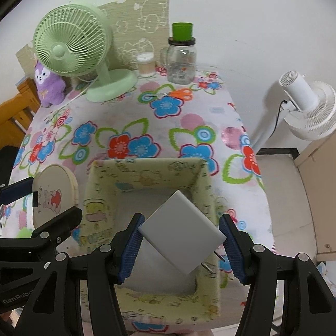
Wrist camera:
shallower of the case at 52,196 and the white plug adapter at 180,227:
the white plug adapter
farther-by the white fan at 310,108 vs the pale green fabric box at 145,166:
7.2 in
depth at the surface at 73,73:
11.8 in
